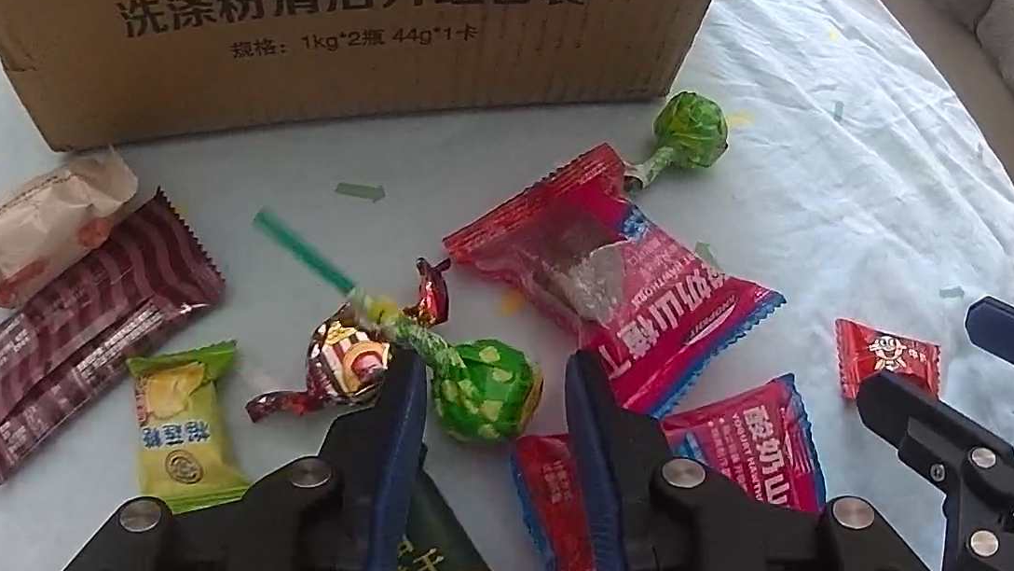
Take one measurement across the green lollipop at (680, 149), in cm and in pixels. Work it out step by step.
Physical size ~ 2.1 cm
Edges: (654, 135), (709, 166)
Size in the image = sqrt((709 - 654)**2 + (166 - 135)**2) = 63 px
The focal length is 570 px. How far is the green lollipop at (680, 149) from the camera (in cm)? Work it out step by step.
Distance = focal length * physical size / size in the image = 570 * 2.1 / 63 = 19.0 cm
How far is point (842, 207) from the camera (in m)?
0.189
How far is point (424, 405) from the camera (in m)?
0.109
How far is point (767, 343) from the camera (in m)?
0.155
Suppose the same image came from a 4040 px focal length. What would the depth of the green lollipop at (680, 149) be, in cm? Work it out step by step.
Distance = focal length * physical size / size in the image = 4040 * 2.1 / 63 = 134.7 cm
